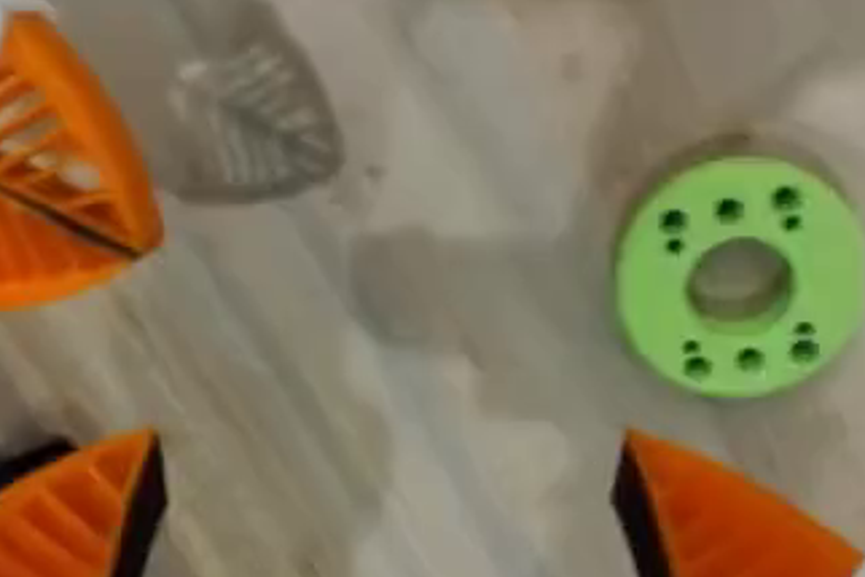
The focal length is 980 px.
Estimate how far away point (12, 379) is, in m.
0.468
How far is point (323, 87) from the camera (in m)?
0.378
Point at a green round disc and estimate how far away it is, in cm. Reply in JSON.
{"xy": [737, 352], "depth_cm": 36.6}
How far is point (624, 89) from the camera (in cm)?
35.5
